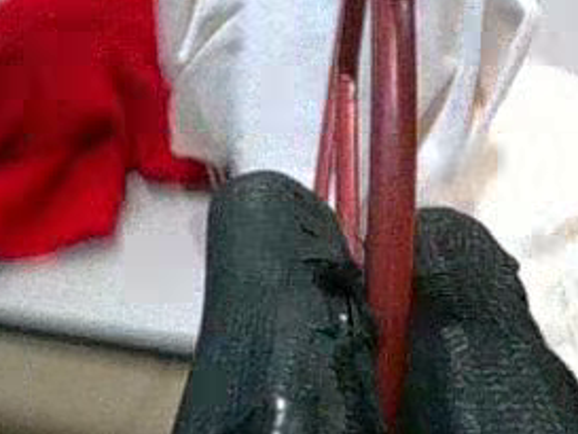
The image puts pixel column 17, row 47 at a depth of 49.6 cm.
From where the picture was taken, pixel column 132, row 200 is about 47.5 cm away.
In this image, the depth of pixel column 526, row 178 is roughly 37.4 cm.
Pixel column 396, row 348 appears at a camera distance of 7.1 cm.
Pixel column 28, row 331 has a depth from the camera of 39.0 cm.
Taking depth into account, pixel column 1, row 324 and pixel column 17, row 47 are 18.0 cm apart.
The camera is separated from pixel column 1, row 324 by 39.4 cm.
